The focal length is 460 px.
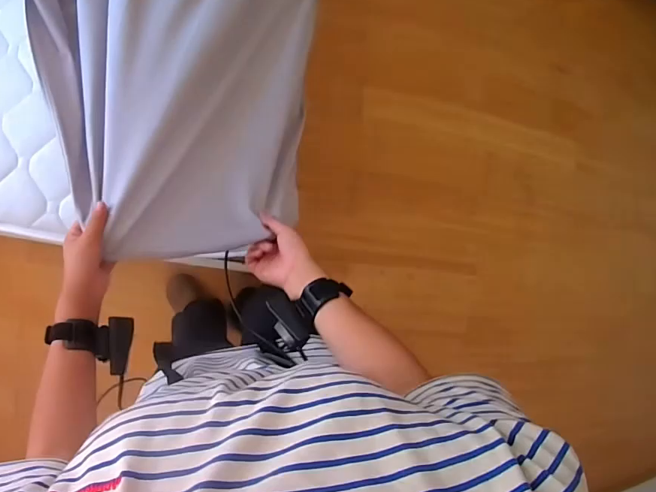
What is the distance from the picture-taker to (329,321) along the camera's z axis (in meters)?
0.56

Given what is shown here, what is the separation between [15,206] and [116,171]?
1.104 ft

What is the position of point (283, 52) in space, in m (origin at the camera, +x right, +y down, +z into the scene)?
(-0.065, -0.332, 0.750)

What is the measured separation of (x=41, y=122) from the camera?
2.344 ft

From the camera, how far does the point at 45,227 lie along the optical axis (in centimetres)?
73.3

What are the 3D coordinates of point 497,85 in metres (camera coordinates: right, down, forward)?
(0.632, -0.532, 1.504)

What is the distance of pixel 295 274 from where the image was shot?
604 mm

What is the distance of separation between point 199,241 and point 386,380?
30.2 centimetres

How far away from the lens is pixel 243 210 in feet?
2.12

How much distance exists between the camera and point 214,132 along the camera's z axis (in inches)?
25.24

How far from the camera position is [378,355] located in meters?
0.52

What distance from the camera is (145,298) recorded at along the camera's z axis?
47.48 inches

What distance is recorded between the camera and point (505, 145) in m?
1.57

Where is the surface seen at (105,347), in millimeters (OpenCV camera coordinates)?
(-246, 122, 475)

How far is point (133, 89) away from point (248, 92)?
7.20 inches
